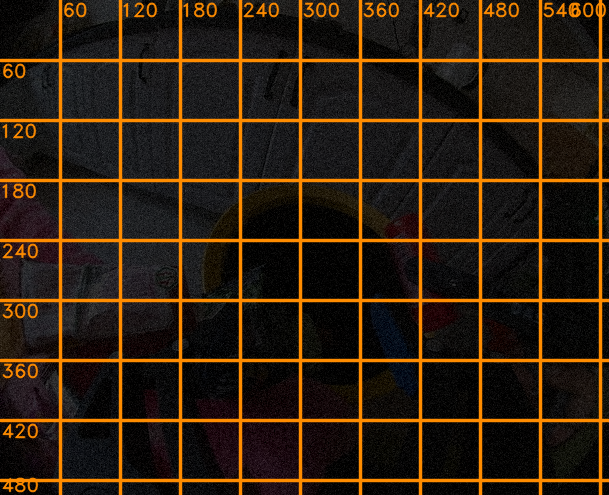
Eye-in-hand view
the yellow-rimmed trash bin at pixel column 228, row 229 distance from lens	24 cm
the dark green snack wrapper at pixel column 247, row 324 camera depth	11 cm
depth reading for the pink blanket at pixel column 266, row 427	9 cm
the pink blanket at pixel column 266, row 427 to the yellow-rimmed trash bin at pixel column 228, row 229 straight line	19 cm
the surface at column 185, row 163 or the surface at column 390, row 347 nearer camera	the surface at column 390, row 347
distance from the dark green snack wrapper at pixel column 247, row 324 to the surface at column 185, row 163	70 cm
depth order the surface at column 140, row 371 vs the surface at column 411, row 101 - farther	the surface at column 411, row 101
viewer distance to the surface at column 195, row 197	74 cm
